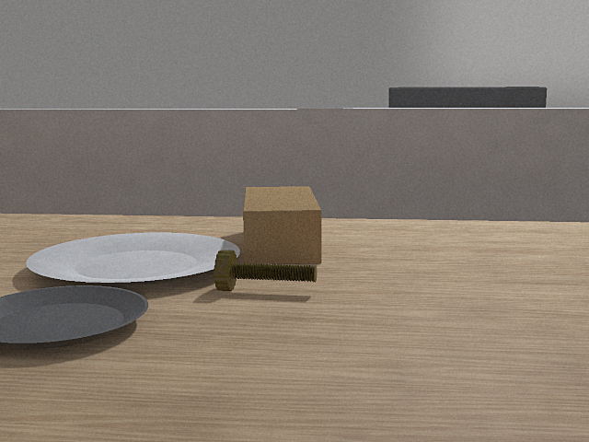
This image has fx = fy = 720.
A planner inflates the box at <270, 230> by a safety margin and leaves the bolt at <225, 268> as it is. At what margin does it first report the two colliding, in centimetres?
7.4
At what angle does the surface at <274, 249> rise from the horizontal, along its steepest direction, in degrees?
90
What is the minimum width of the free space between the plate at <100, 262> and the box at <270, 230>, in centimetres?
0.4
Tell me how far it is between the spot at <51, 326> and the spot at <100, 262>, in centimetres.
20.1
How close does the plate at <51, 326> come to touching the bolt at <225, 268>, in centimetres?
7.2
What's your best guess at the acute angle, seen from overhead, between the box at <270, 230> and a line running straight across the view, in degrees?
87
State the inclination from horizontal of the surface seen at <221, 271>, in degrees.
77
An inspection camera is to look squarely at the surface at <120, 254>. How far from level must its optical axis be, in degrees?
88
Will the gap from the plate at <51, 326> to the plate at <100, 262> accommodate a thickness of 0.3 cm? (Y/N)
Y
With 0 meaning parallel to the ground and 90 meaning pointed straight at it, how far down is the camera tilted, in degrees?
11
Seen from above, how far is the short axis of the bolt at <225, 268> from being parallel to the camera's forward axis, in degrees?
10
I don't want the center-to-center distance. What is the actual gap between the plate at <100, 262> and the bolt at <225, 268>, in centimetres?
0.9
